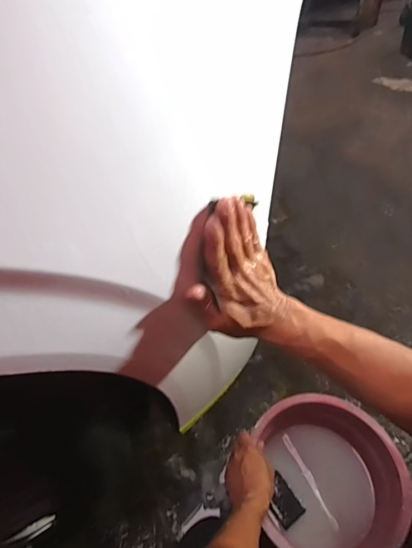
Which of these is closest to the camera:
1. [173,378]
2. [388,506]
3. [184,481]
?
[173,378]

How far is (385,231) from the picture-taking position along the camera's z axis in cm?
138.4

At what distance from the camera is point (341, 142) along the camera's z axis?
1.69m

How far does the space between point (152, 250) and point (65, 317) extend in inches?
3.36

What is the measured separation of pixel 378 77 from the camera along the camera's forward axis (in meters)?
2.10

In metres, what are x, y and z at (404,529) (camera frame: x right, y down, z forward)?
(0.312, 0.403, 0.575)

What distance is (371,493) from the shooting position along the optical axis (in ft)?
2.23

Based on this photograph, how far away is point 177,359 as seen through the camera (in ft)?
1.46

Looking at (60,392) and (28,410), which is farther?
(60,392)

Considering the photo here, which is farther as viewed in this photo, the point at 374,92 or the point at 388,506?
the point at 374,92

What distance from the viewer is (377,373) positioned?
1.230 ft

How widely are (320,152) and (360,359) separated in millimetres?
1476

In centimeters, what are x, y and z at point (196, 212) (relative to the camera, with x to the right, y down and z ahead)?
(-0.8, -5.3, 31.4)

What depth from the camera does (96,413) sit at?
0.81m

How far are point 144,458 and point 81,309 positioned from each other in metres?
0.67

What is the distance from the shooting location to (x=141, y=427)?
85.4cm

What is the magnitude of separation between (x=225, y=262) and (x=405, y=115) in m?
1.83

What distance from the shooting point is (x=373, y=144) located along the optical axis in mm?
1619

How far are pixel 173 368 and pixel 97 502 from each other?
49.9 centimetres

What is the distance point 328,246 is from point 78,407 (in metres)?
0.97

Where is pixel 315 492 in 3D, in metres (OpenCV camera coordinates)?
(0.205, 0.411, 0.686)

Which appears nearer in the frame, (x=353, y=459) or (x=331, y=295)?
(x=353, y=459)

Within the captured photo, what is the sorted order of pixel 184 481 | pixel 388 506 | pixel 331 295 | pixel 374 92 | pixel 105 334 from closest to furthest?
1. pixel 105 334
2. pixel 388 506
3. pixel 184 481
4. pixel 331 295
5. pixel 374 92
